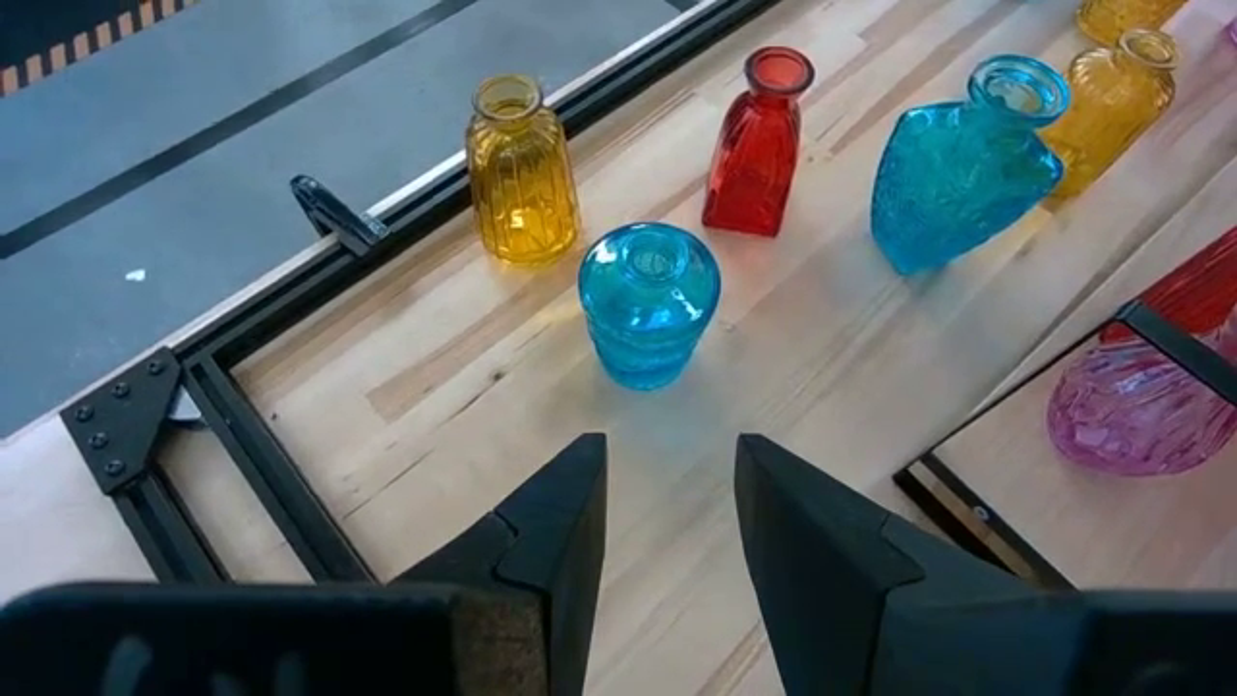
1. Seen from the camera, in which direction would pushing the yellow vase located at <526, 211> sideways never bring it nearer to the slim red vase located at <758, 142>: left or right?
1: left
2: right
1
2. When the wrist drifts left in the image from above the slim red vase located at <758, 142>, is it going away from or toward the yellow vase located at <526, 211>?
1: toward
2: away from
1
